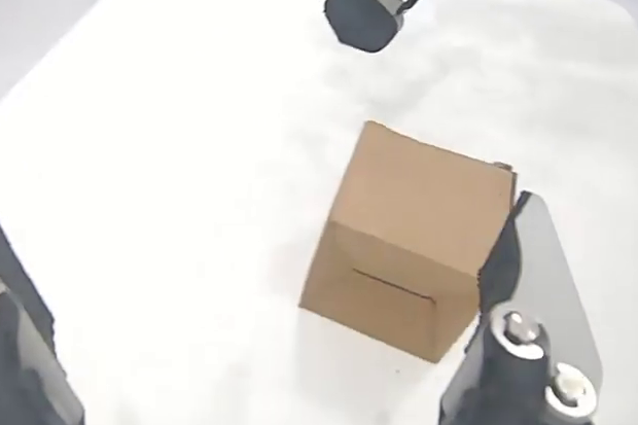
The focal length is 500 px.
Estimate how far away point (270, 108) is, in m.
0.400
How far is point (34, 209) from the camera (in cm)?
30.9
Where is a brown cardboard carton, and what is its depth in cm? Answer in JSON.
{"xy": [416, 258], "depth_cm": 22.1}
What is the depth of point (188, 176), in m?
0.341
